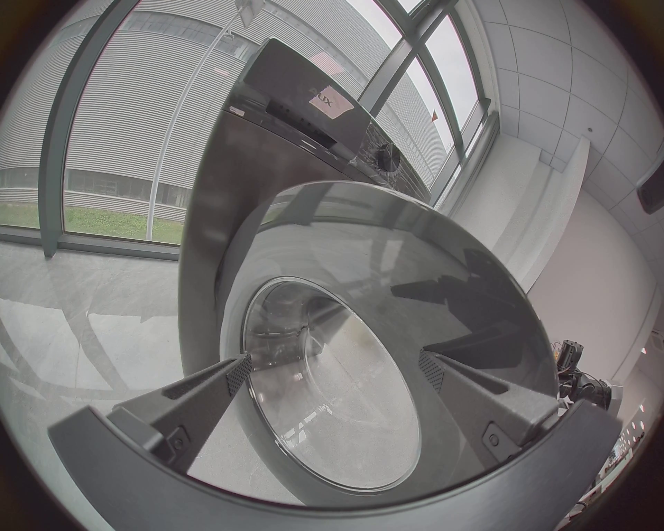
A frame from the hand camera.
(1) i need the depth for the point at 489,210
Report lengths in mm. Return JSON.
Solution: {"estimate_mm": 1901}
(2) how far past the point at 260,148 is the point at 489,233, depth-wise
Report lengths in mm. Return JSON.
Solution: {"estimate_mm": 1718}
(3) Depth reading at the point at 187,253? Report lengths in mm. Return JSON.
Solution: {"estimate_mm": 235}
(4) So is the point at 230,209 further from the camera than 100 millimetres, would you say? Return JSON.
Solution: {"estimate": true}
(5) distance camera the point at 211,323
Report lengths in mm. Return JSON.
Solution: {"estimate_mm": 338}
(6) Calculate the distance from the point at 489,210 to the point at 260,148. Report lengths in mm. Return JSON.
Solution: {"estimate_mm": 2891}
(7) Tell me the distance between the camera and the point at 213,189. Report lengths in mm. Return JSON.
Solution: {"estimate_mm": 208}
